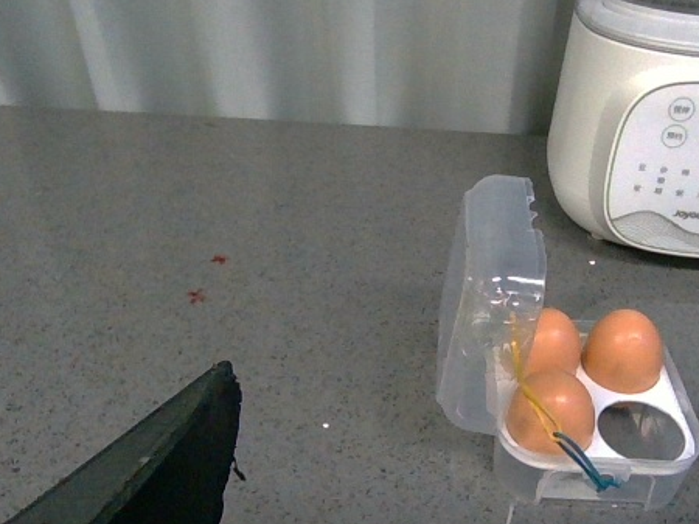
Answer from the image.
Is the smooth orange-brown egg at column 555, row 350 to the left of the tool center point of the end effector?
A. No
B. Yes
A. No

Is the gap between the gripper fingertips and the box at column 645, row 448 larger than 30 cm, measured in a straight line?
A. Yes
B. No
B. No

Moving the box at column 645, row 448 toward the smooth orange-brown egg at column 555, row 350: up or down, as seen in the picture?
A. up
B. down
A. up

